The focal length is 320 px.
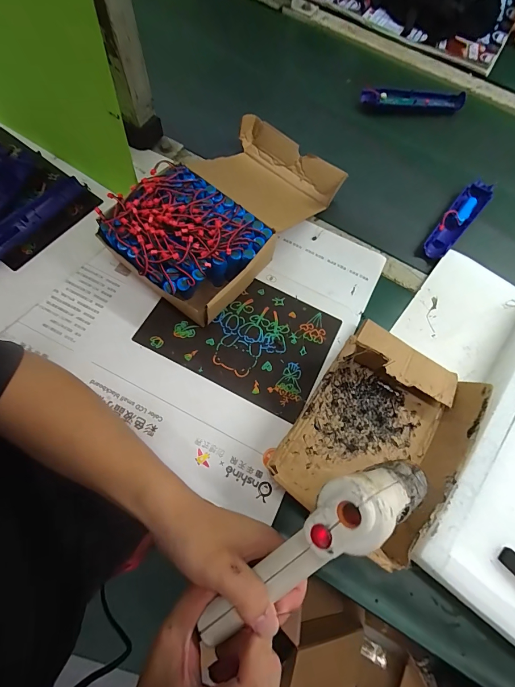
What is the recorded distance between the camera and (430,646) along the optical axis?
299mm

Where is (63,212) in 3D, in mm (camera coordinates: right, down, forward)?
(-244, -165, 408)

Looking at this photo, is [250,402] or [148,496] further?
[250,402]

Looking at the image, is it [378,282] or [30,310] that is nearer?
[30,310]

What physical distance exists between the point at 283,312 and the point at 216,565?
276 millimetres

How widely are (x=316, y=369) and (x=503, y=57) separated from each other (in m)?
0.71

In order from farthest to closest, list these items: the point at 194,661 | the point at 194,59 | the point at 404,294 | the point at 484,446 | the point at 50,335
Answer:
the point at 194,59 > the point at 404,294 > the point at 50,335 > the point at 484,446 > the point at 194,661

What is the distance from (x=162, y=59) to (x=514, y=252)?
62.9 cm

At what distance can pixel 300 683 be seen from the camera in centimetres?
57.6

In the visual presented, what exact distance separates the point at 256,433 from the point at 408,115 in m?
0.56

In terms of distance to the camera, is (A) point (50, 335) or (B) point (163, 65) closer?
(A) point (50, 335)

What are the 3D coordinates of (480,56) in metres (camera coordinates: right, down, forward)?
(0.378, -0.487, 0.550)

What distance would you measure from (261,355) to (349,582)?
0.24m

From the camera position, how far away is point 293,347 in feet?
1.29

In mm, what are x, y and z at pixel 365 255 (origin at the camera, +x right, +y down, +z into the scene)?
(146, -120, 439)

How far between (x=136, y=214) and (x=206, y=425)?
0.24m

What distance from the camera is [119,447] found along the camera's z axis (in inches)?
10.43

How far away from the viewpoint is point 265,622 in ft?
0.64

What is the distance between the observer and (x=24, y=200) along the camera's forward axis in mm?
400

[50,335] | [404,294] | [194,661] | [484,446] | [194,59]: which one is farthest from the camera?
[194,59]

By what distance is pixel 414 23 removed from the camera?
56.0 centimetres

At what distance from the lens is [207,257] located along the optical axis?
1.174 ft

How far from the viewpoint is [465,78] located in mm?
562
